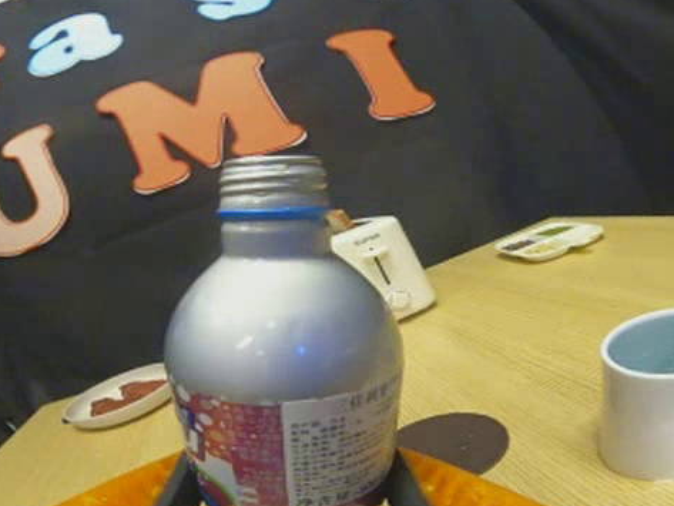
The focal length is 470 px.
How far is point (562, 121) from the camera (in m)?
0.707
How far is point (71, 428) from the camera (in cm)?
54.9
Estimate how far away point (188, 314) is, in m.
0.109
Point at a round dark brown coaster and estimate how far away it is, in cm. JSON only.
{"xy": [459, 438], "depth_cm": 24.2}
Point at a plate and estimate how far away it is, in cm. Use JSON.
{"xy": [148, 402], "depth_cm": 50.9}
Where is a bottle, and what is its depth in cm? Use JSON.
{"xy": [282, 335], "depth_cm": 9.8}
